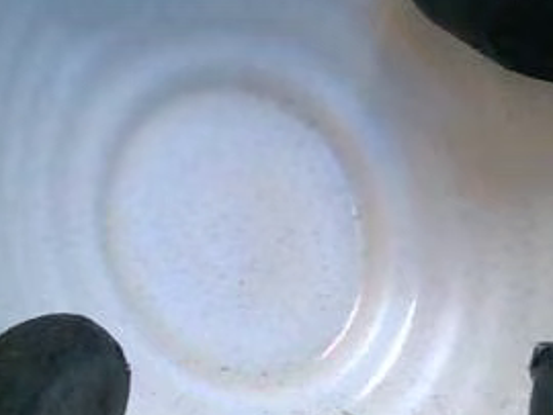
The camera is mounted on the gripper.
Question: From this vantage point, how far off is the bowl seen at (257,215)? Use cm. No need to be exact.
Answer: 20

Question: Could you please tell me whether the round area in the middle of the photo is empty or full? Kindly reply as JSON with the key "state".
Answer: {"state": "empty"}

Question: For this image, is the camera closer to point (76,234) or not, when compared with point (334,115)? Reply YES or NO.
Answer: YES

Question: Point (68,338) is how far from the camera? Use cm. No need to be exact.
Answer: 9

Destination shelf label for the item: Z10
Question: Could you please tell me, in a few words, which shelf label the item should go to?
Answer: Shelf Z10

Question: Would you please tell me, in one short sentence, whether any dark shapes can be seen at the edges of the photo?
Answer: Yes, there are dark shapes at the edges of the photo.

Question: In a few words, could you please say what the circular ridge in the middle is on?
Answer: On a pale, shiny dish

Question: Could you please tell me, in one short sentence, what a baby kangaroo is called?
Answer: A baby kangaroo is called a joey.

